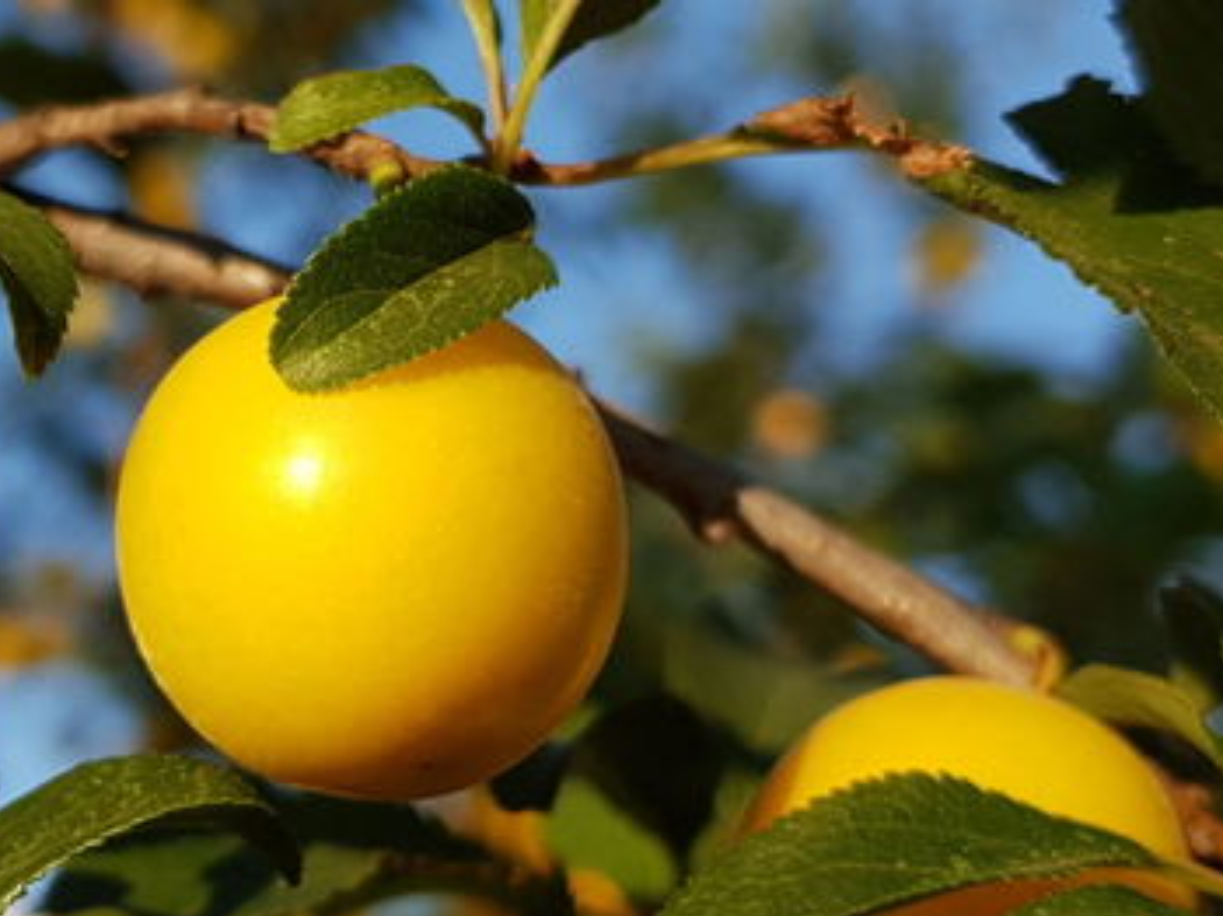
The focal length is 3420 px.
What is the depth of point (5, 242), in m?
0.195
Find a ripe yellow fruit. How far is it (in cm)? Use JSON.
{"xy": [372, 557], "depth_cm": 19.0}
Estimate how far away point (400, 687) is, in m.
0.192
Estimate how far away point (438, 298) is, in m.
0.190
